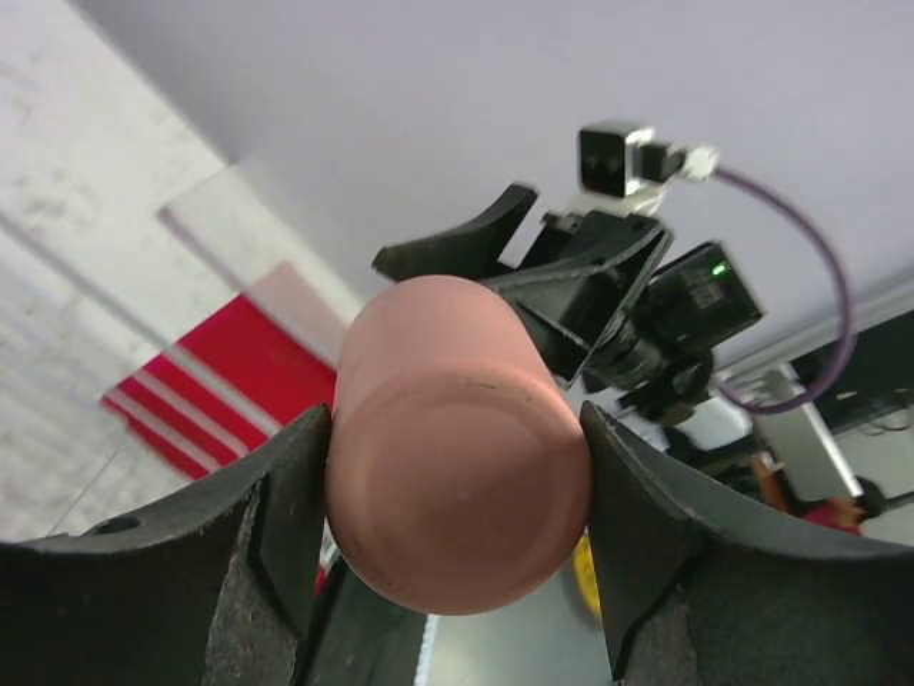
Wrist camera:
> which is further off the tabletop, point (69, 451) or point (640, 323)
Point (640, 323).
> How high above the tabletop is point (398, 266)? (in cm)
27.9 cm.
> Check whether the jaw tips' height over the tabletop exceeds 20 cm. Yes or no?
Yes.
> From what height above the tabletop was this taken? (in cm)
42.7 cm.
